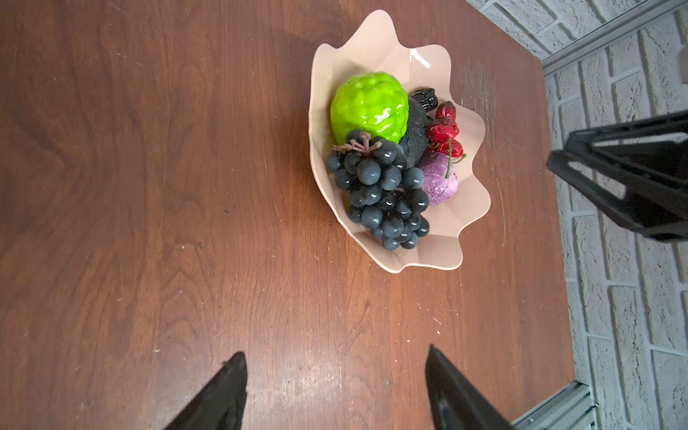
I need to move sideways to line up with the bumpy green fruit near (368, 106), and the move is 3 cm to the right.
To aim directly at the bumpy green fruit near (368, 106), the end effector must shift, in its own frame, up.
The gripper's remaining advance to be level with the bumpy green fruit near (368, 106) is 16 cm.
